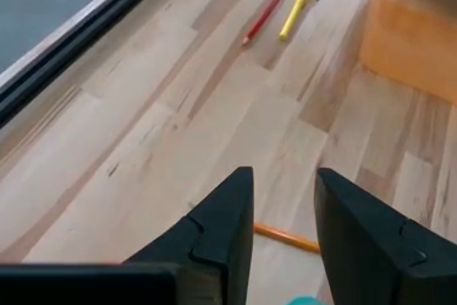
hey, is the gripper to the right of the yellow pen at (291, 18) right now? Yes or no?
No.
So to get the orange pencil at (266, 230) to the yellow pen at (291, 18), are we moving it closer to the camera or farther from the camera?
Farther.
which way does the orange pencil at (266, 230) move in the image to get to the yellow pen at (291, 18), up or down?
Up.
